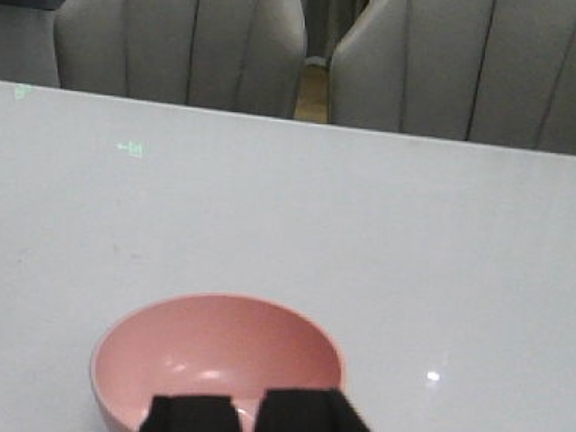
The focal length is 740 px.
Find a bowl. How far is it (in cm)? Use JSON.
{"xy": [216, 355], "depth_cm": 45.3}
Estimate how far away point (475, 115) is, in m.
1.22
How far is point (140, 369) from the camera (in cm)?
43.2
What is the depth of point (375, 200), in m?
0.72
